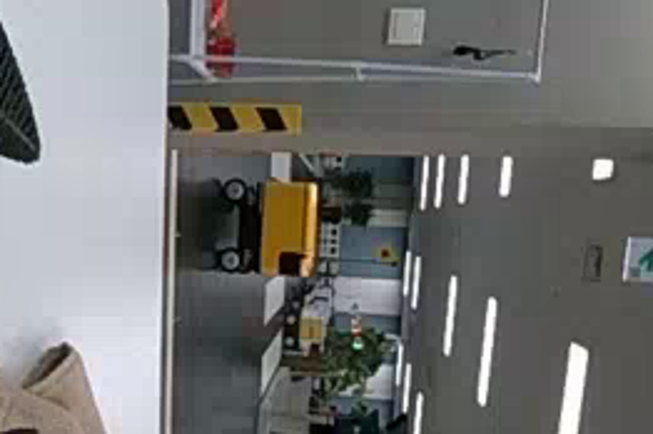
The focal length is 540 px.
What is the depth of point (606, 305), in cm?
350.7
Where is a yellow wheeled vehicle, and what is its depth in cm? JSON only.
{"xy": [275, 253], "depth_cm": 417.6}
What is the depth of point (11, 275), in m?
0.36
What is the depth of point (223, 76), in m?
2.01
